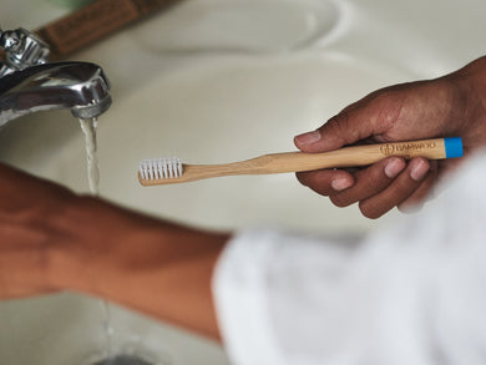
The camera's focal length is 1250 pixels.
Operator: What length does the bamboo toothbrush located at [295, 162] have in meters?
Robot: roughly 0.187 metres
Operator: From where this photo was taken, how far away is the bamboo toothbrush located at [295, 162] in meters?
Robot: roughly 0.722 metres
